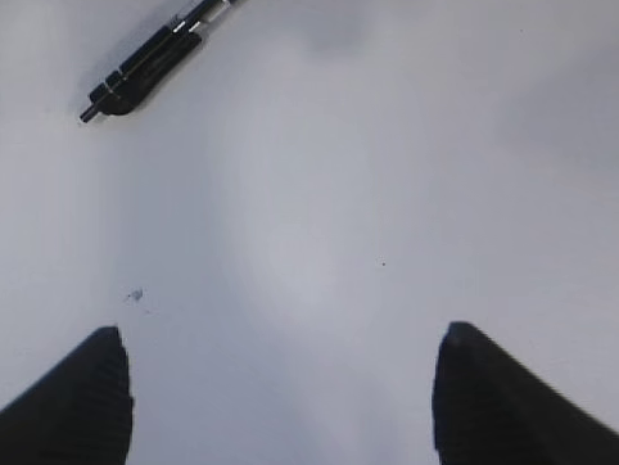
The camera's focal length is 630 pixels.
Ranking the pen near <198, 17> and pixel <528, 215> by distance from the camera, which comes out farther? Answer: Pixel <528, 215>, by depth.
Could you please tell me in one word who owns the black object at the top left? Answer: Unknown
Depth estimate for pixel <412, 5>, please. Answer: Estimated at 256 millimeters.
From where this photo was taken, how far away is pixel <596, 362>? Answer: Around 309 millimeters.
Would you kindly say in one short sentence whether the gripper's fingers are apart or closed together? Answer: The gripper's fingers are apart.
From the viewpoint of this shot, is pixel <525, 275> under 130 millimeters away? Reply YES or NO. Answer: NO
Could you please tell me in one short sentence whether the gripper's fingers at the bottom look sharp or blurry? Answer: The gripper's fingers look blurry.
